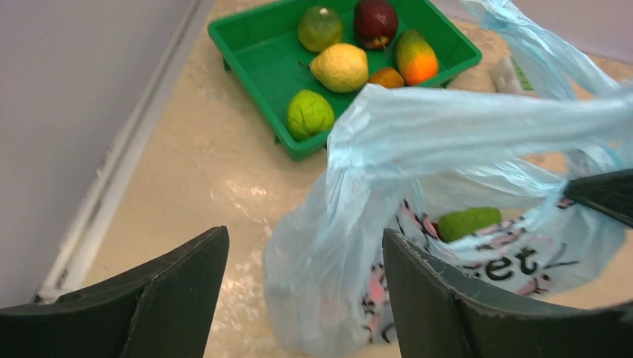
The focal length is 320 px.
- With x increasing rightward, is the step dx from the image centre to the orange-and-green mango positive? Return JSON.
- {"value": "yes"}
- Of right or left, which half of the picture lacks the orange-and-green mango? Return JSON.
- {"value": "left"}
